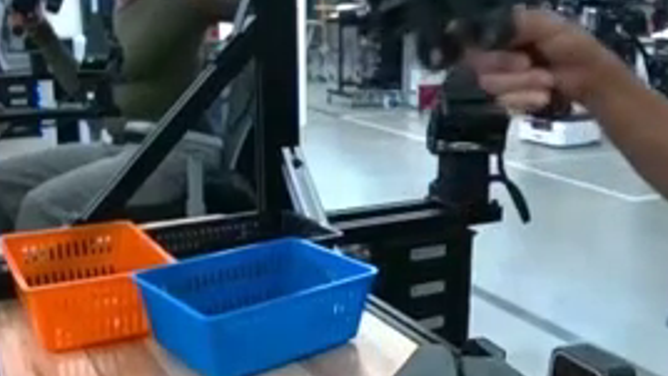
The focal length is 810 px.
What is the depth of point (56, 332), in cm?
60.3
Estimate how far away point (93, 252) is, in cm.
73.0
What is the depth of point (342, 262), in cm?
63.5
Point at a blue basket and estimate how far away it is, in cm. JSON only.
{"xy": [255, 329], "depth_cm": 55.7}
